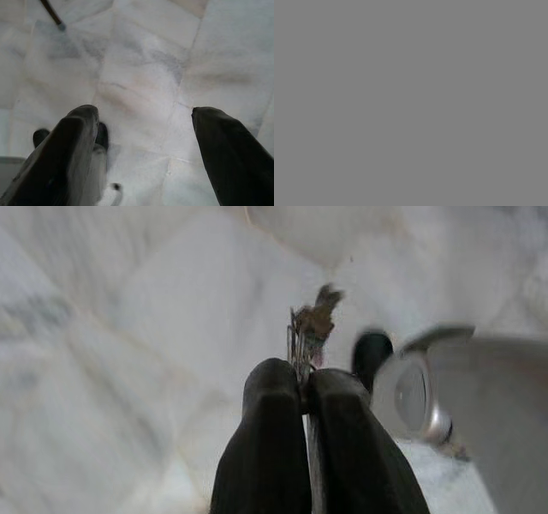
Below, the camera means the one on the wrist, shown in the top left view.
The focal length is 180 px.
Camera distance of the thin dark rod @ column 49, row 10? roughly 52.9 centimeters
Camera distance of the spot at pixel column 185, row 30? roughly 62.6 centimeters
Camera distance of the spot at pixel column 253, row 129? roughly 64.8 centimeters
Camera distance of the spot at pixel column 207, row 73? roughly 63.4 centimeters
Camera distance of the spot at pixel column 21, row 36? roughly 61.3 centimeters
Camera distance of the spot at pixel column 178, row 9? roughly 62.2 centimeters
